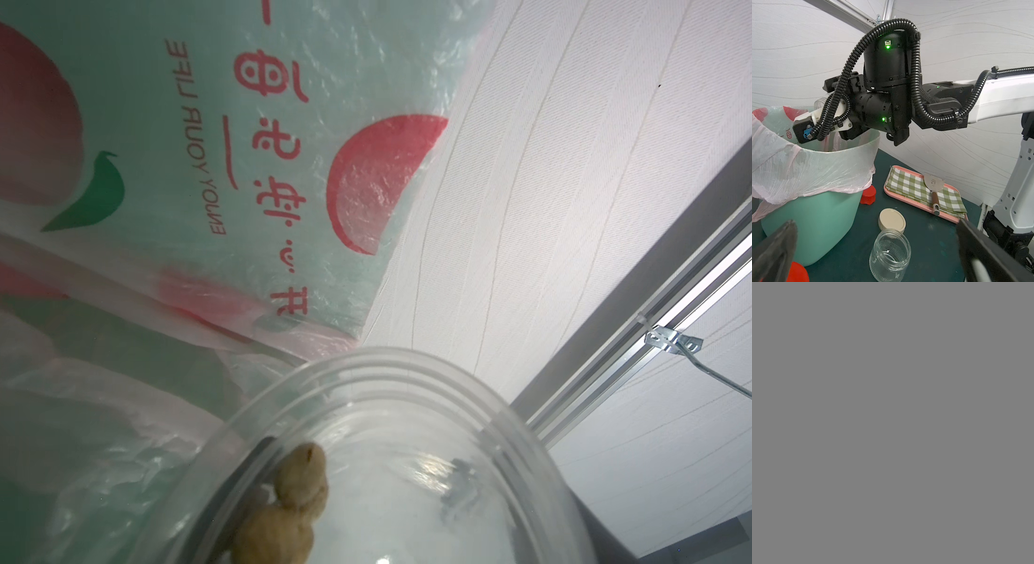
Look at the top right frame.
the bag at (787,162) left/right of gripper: left
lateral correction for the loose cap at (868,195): left
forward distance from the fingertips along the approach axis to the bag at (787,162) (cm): 12.7
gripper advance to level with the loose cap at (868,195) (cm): 31.7
